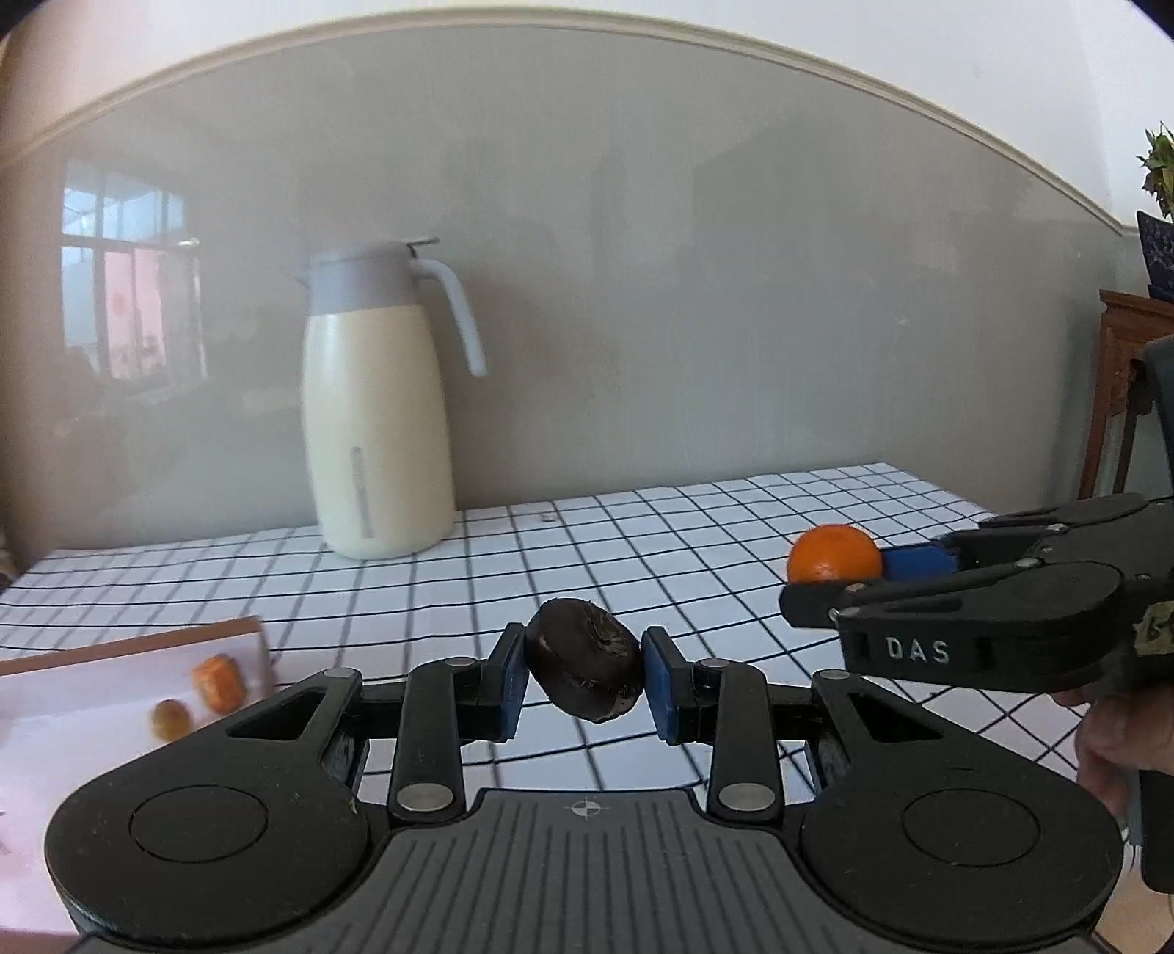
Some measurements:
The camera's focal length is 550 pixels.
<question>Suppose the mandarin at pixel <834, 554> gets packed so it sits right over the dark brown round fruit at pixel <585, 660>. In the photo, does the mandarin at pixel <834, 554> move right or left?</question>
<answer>Left</answer>
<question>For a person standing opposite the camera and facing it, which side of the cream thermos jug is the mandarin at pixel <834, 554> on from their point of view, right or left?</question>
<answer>Left</answer>
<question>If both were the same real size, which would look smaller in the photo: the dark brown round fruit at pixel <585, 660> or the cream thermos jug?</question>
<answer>The cream thermos jug</answer>
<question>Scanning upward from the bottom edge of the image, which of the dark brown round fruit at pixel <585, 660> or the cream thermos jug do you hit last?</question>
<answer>The cream thermos jug</answer>
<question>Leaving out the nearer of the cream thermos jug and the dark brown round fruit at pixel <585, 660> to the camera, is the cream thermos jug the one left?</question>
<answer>Yes</answer>
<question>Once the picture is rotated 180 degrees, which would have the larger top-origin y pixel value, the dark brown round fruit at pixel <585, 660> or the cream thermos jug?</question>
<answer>The cream thermos jug</answer>
